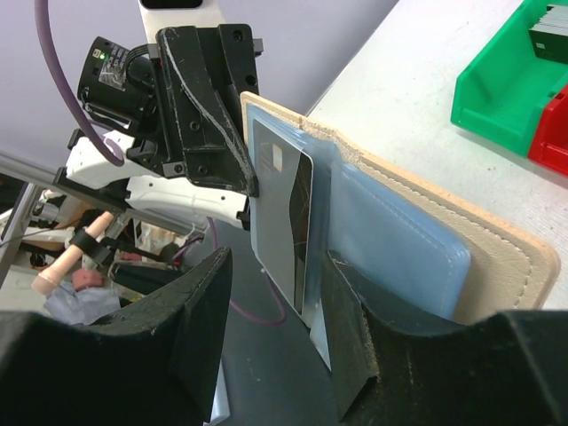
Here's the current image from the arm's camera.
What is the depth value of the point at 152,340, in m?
0.057 metres.
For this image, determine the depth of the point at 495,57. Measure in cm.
44.8 centimetres.
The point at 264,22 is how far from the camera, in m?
0.673 metres.
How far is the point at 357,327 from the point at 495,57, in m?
0.504 metres.
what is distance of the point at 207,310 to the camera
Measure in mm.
99 millimetres.
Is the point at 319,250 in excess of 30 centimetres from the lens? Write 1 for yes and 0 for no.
0
